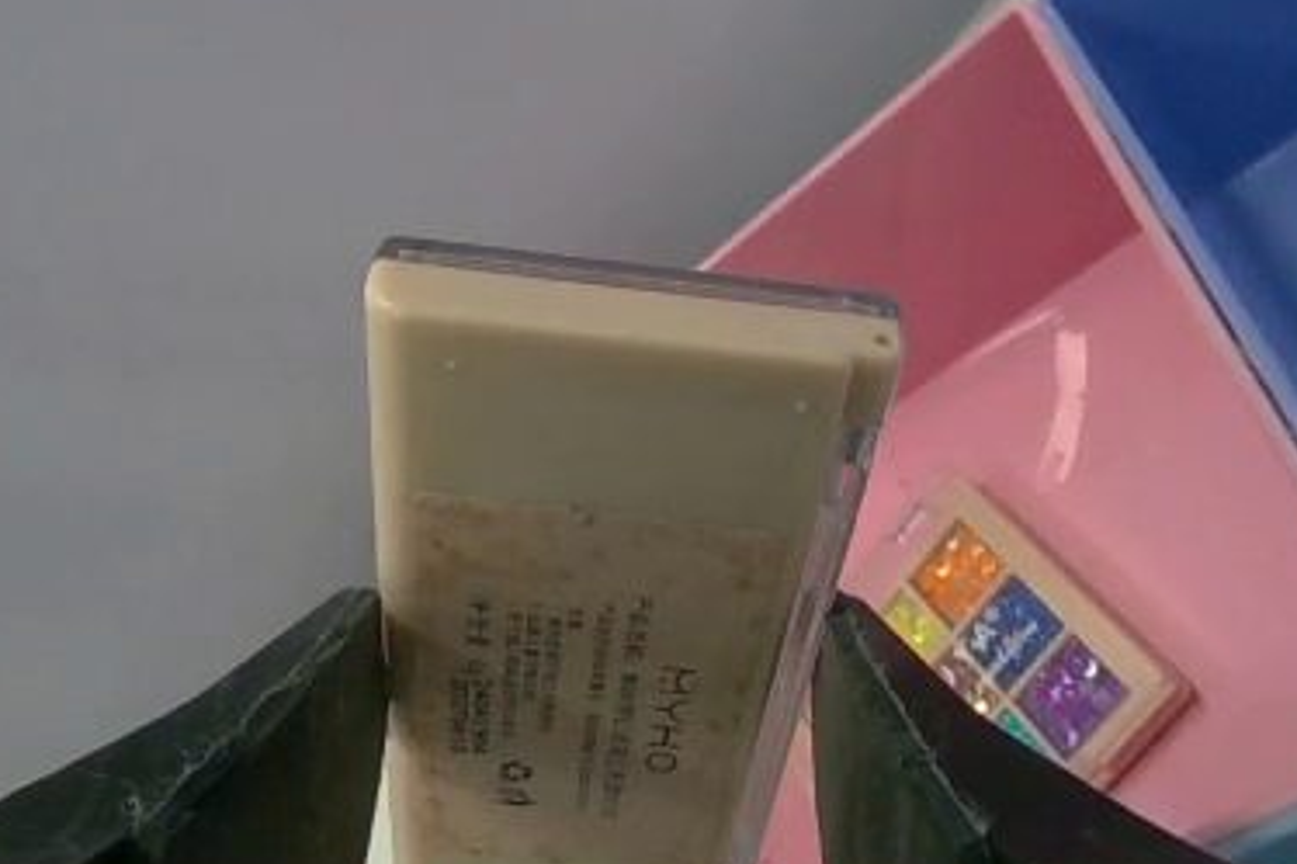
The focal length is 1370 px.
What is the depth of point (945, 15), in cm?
39.6
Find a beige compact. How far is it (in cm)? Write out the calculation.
Position in the image: (615, 567)
Edges: (378, 584), (816, 633)
Size in pixels = √((816 − 378)² + (633 − 584)²) = 441 px
Physical size ≈ 4.3 cm
Distance = focal length × physical size / size in pixels = 1370 × 4.3 / 441 = 13.4 cm
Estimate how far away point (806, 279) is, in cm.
28.5
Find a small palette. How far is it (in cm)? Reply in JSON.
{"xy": [1010, 647], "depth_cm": 26.9}
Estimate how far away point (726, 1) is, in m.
0.375
